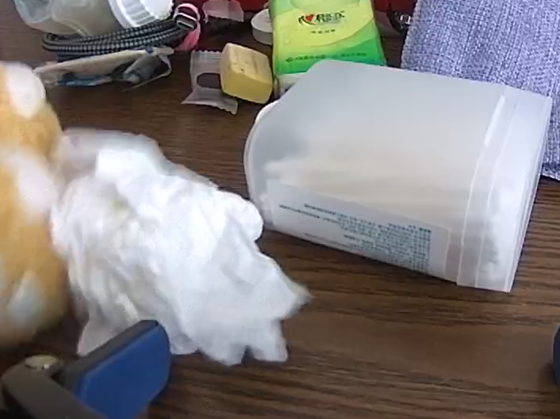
Suppose the planner mirrors the frame horizontally. Which side, left or right, holds the crumpled white tissue?
right

Suppose the planner flips the frame vertically. Which side, left or right, holds the crumpled white tissue?
left

Which of the green tissue pack or the crumpled white tissue could the wrist camera touch with a shorter straight move?
the crumpled white tissue

Which side of the photo, bottom or top, should a crop start from so that the yellow block @ column 247, row 73 disappears before the crumpled white tissue?
top

Would it be incorrect to say the crumpled white tissue sits farther from the lens than the green tissue pack?
yes

